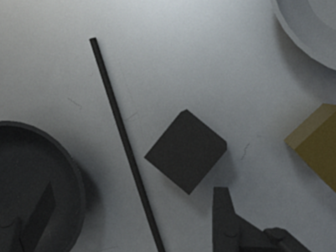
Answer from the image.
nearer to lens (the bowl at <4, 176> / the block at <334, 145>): the block
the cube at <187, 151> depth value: 8.3 inches
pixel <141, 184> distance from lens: 9.8 inches
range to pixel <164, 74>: 9.6 inches
